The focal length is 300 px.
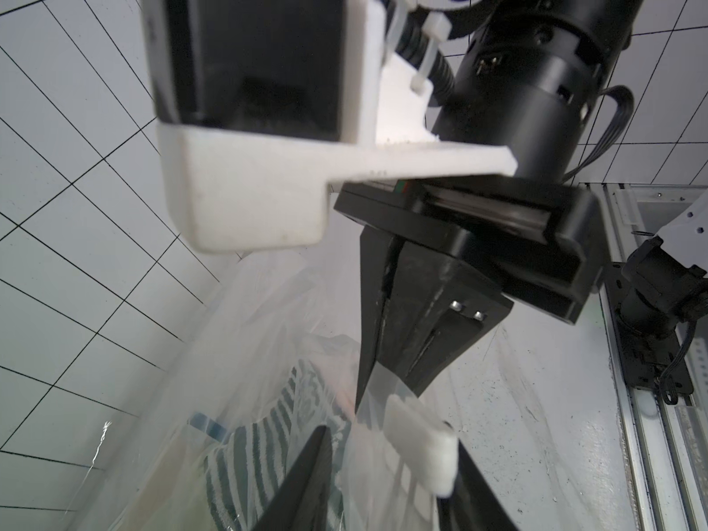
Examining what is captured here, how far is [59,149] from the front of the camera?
1.387ft

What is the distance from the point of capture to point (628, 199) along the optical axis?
542 mm

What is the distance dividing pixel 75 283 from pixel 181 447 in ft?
0.901

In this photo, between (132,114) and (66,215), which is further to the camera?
(132,114)

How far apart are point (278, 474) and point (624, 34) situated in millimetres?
500

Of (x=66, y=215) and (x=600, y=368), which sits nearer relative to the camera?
(x=600, y=368)

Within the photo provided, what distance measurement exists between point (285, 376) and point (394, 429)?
443mm

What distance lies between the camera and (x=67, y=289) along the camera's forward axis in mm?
447

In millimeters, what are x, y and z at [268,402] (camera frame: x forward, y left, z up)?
(471, 131, -200)

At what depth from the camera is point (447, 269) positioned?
9.5 cm

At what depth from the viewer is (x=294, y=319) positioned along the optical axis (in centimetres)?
55.6

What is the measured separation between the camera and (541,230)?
0.083 m

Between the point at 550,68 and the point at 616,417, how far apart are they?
44.6cm

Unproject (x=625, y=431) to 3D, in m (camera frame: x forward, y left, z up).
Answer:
(0.349, -0.336, -0.192)

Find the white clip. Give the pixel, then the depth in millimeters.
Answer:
(421, 448), 74 millimeters

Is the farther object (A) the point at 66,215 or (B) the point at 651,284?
(A) the point at 66,215

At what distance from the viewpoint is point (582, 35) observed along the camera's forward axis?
98 millimetres

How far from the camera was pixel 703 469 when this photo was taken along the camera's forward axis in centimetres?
31.1
